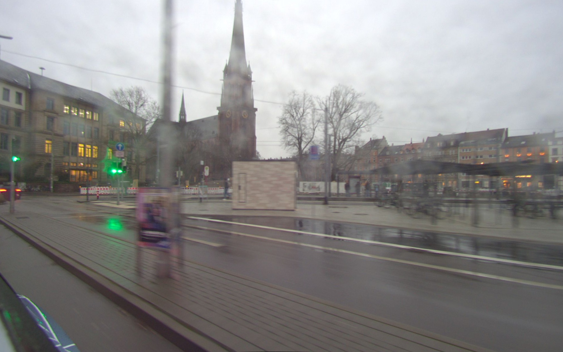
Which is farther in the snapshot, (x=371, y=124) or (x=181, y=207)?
(x=371, y=124)

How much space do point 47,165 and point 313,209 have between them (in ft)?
209

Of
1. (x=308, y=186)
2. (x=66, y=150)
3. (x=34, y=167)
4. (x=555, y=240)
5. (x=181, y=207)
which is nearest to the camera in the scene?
(x=181, y=207)

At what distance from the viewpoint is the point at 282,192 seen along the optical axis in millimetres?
16787

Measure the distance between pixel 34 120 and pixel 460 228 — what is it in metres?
73.0

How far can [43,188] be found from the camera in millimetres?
50321

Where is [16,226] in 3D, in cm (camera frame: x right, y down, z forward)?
(-850, 163, 955)

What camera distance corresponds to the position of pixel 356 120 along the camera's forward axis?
58.7 m

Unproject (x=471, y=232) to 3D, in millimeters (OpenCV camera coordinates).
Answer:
(6129, 1775, 9250)

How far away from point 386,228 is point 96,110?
78505mm

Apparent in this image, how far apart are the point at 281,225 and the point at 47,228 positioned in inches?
419

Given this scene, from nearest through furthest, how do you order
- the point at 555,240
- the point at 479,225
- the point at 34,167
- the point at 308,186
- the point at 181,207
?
the point at 181,207
the point at 555,240
the point at 479,225
the point at 308,186
the point at 34,167

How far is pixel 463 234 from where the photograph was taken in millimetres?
8876

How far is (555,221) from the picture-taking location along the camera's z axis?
13326 millimetres

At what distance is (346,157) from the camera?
52164 millimetres

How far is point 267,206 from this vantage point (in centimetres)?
1687

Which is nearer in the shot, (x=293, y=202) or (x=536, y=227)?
(x=536, y=227)

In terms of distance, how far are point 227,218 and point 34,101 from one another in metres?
65.6

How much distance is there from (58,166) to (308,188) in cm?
5379

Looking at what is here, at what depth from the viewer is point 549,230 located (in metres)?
10.4

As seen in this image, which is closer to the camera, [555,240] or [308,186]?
[555,240]

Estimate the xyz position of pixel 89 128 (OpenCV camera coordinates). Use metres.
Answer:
(-44.24, -10.55, 68.89)

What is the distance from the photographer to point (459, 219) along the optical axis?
13.3 m
